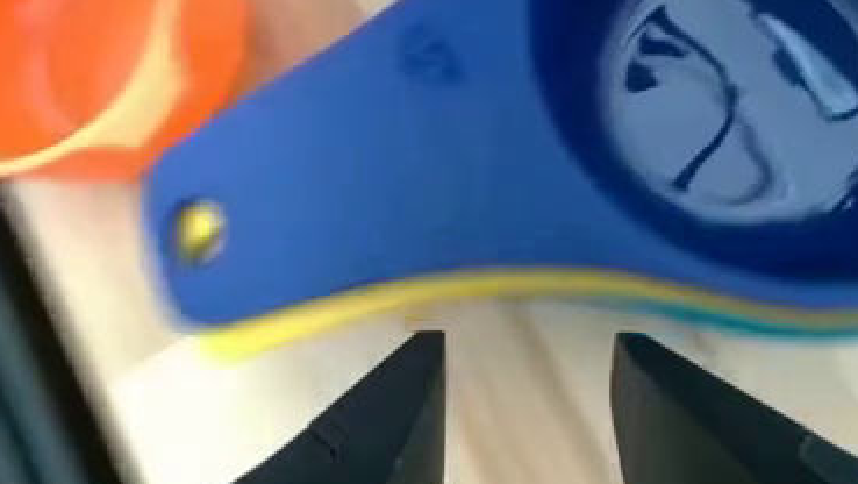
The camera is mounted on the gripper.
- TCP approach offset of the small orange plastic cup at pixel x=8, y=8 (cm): 7.9
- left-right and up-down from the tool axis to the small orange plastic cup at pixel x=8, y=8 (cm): left by 11.1, up by 4.3
